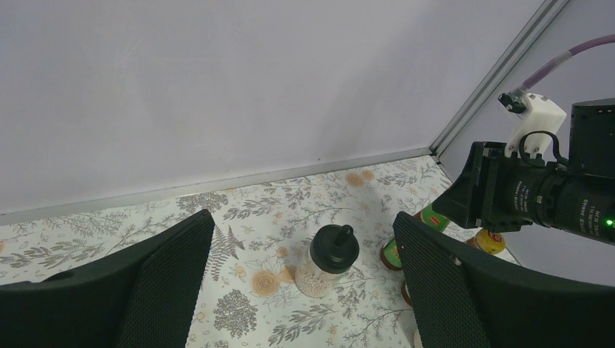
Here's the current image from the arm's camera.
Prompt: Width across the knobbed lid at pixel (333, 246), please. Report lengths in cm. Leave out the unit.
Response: 6.4

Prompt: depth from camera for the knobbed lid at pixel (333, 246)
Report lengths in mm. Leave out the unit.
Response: 400

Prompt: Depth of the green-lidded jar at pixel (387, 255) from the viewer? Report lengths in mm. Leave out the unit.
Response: 527

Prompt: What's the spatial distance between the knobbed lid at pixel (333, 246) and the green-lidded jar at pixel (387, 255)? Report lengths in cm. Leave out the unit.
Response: 16.8

